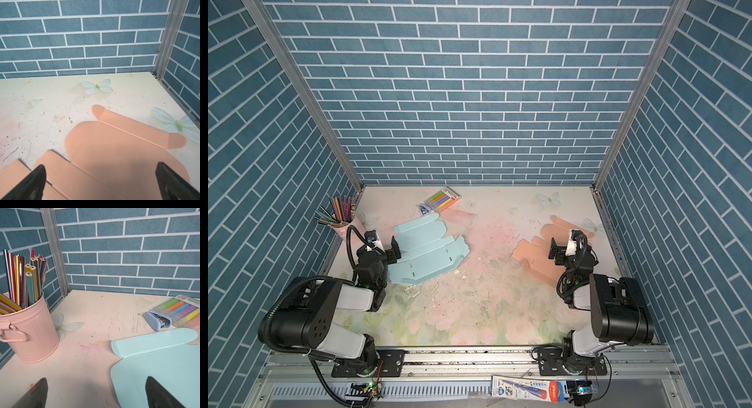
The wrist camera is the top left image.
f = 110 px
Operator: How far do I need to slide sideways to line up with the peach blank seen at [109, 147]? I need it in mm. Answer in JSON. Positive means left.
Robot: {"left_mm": -22}
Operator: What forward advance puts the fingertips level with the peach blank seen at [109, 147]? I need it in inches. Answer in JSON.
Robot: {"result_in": 3.8}
